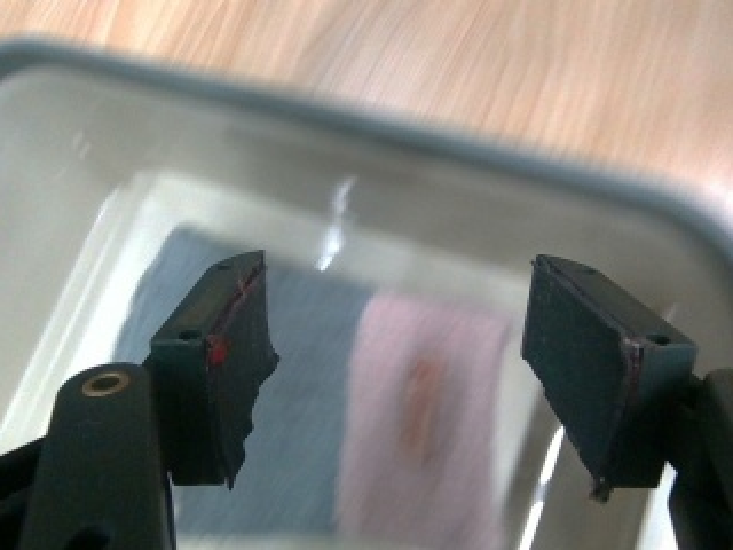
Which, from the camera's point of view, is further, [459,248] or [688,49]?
[688,49]

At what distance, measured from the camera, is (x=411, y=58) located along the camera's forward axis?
0.790 feet

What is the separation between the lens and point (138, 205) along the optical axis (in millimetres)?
245

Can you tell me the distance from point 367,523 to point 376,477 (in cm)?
1.5

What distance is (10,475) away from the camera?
0.206 feet

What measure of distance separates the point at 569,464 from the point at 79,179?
0.24 metres

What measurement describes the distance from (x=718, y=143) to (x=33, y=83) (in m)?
0.27

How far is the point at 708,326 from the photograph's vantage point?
4.86 inches

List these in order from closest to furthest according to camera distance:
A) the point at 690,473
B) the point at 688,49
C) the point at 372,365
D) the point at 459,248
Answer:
the point at 690,473 → the point at 372,365 → the point at 459,248 → the point at 688,49

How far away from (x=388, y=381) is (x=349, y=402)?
0.051ft

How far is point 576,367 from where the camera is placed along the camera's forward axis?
0.09 metres

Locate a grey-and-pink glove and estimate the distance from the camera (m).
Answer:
(326, 388), 0.185 m

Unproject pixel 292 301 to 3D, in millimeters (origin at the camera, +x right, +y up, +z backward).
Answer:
(-30, -10, -198)

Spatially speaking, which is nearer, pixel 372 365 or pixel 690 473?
pixel 690 473

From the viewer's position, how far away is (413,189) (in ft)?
0.53

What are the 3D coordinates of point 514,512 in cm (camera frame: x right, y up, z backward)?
(5.3, -8.6, -18.0)

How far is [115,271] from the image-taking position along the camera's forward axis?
9.35 inches

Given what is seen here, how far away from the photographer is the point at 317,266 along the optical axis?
0.714 ft
